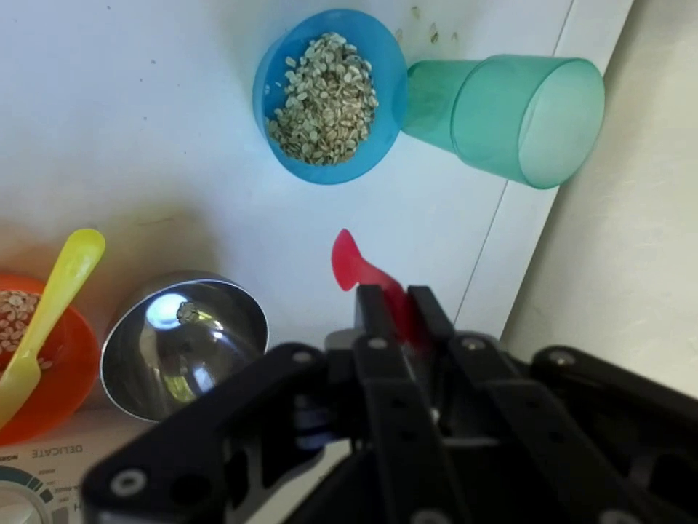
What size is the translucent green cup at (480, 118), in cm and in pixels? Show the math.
Actual span ~ 13.7 cm
Edge pixels: (406, 114), (600, 125)
Apparent span = sqrt((600 - 406)**2 + (125 - 114)**2) = 194 px
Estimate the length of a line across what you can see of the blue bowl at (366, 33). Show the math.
Actual span ~ 11.4 cm
Edge pixels: (294, 28), (375, 164)
Apparent span = sqrt((375 - 294)**2 + (164 - 28)**2) = 158 px
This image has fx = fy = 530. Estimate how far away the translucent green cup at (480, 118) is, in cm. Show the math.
Distance = focal length * actual span / apparent span = 530 * 13.7 / 194 = 37.4 cm
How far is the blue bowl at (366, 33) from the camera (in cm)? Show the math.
Distance = focal length * actual span / apparent span = 530 * 11.4 / 158 = 38.2 cm
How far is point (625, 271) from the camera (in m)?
0.603
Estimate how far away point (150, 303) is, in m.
0.395
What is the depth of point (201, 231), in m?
0.410
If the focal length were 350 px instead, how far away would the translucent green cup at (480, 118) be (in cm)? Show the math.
Distance = focal length * actual span / apparent span = 350 * 13.7 / 194 = 24.7 cm
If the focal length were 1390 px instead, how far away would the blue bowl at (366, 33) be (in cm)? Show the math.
Distance = focal length * actual span / apparent span = 1390 * 11.4 / 158 = 100.3 cm
